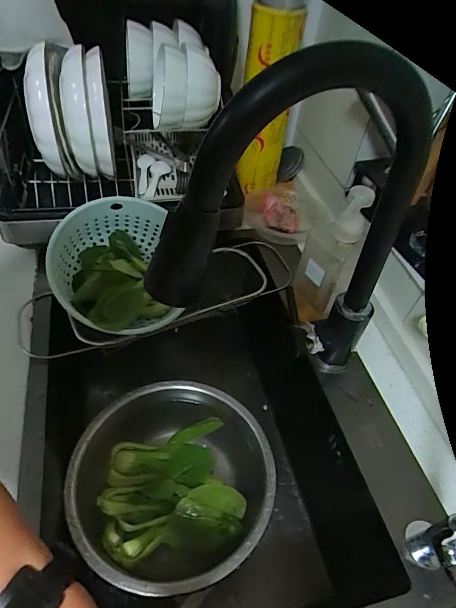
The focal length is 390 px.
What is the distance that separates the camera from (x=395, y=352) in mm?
590

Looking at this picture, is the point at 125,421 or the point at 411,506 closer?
the point at 411,506

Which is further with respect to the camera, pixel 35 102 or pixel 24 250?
pixel 24 250

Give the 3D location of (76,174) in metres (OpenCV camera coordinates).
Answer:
(-0.261, -0.223, 0.680)

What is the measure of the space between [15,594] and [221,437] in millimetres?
399

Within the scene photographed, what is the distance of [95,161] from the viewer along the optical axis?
63.9cm

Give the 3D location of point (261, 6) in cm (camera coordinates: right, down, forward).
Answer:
(5.3, -47.6, 63.2)

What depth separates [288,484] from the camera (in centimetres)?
64.2

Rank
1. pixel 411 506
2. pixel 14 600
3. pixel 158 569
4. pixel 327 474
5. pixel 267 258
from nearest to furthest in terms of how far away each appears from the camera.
pixel 14 600 < pixel 411 506 < pixel 158 569 < pixel 327 474 < pixel 267 258

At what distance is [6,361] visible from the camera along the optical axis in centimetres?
52.5

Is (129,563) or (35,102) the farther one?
(35,102)

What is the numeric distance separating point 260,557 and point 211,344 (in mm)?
396

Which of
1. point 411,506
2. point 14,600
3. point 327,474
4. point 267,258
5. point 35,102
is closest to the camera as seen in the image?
point 14,600

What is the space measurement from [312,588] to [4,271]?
64.9 centimetres

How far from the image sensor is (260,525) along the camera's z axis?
19.28 inches

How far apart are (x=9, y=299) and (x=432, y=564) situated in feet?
2.090

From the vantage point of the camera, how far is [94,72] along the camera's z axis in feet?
2.046

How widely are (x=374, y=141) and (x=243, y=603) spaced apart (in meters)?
0.710

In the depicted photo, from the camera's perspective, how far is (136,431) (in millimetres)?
624

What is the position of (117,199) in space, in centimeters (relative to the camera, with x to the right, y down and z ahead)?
(-16.9, -15.9, 60.0)

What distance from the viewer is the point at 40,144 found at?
59.4cm

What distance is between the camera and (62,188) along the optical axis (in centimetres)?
71.1

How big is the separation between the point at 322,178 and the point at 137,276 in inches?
18.08
